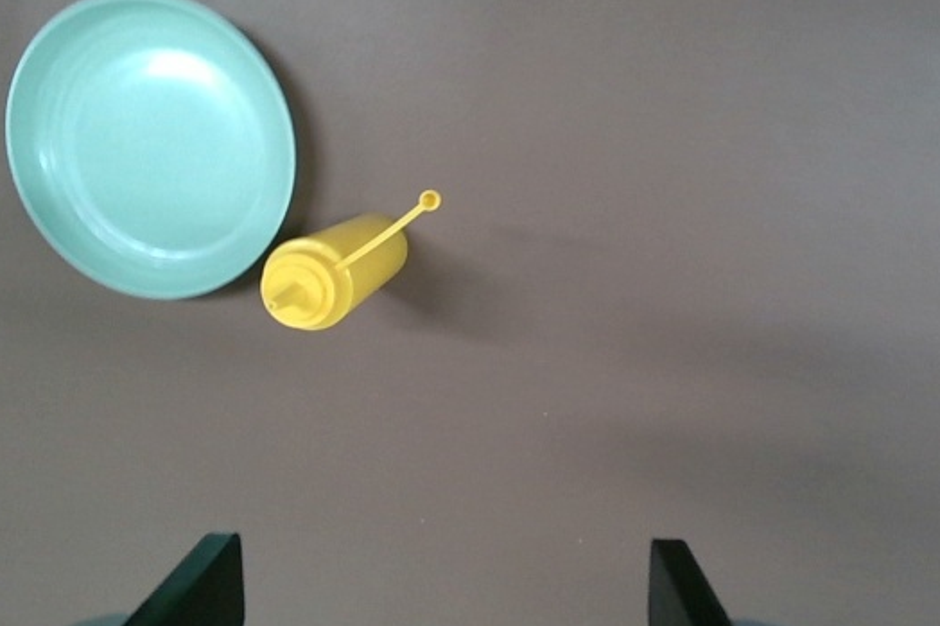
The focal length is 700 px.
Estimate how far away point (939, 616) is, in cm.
52.1
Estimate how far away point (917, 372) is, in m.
0.481
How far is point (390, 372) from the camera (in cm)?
50.8
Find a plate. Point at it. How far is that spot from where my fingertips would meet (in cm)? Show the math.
Where the fingertips would meet: at (452, 553), depth ≈ 16.4 cm
Plate: at (153, 131), depth ≈ 47.4 cm
Ahead = object depth - fingertip depth = 47.4 - 16.4 = 31.0 cm
Right of the fingertips ≈ -22.6 cm
Down from the fingertips ≈ -17.6 cm
Straight-line distance = √(ahead² + right² + down²) = √(31.0² + (-22.6)² + (-17.6)²) = 42.2 cm
